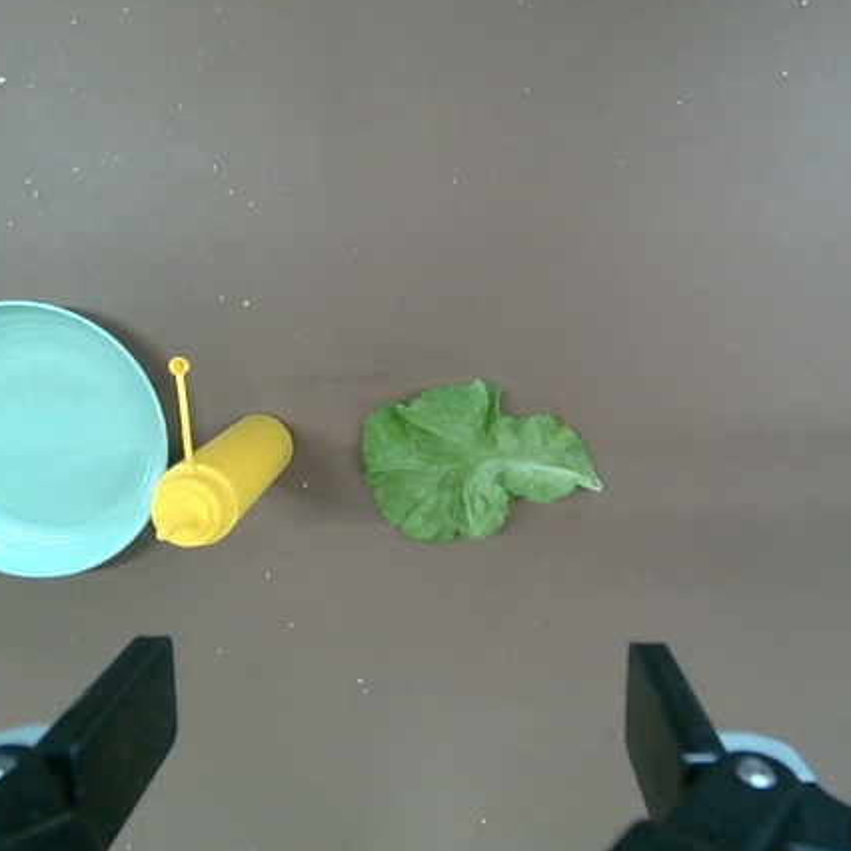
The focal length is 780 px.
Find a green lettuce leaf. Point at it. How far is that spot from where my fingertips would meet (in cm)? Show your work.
Where the fingertips would meet: at (407, 660), depth ~ 16.4 cm
Green lettuce leaf: at (464, 460), depth ~ 55.0 cm
Ahead = object depth - fingertip depth = 55.0 - 16.4 = 38.6 cm
Right of the fingertips ~ 1.5 cm
Down from the fingertips ~ -0.2 cm
Straight-line distance = sqrt(ahead**2 + right**2 + down**2) = sqrt(38.6**2 + 1.5**2 + (-0.2)**2) = 38.6 cm
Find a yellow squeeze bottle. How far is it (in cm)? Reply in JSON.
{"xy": [224, 478], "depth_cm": 42.4}
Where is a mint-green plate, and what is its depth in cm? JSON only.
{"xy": [24, 434], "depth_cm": 55.6}
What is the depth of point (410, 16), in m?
0.513
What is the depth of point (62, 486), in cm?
56.1
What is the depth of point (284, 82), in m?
0.521
